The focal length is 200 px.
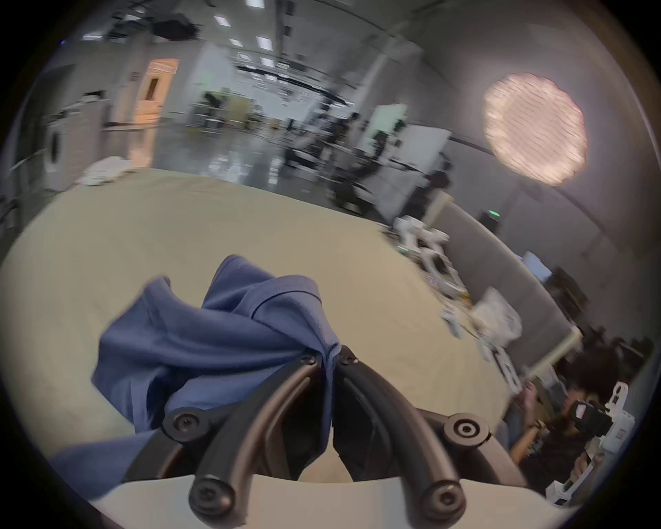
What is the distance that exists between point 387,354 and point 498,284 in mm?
746

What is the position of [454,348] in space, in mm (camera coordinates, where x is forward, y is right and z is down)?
(529, 414, 277)

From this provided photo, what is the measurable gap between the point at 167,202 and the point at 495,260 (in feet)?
4.447

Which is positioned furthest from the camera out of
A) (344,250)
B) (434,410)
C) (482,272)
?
(482,272)

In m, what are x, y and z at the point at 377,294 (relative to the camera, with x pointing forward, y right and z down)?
(0.569, 0.140, 0.088)

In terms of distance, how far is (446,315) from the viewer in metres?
0.658

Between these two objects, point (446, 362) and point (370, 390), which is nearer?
point (370, 390)

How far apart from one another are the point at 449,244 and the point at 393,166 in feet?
7.596

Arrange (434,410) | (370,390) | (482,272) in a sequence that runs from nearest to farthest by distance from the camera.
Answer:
(370,390)
(434,410)
(482,272)

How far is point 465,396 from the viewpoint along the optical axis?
37.3cm

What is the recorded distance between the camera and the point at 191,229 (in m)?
0.420

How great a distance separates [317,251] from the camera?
23.97 inches

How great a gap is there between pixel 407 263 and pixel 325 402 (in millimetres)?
868

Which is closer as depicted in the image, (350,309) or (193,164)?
(350,309)

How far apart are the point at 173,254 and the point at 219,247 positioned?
0.115m

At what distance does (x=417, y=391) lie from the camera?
1.129ft

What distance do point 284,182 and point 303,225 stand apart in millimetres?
2286

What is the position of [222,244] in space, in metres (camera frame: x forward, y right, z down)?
(0.437, -0.270, -0.053)

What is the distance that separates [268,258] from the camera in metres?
0.477

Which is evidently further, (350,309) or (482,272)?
(482,272)

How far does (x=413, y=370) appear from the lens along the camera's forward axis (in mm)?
390

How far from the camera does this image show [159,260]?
304 millimetres

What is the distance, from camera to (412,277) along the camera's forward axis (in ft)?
2.579
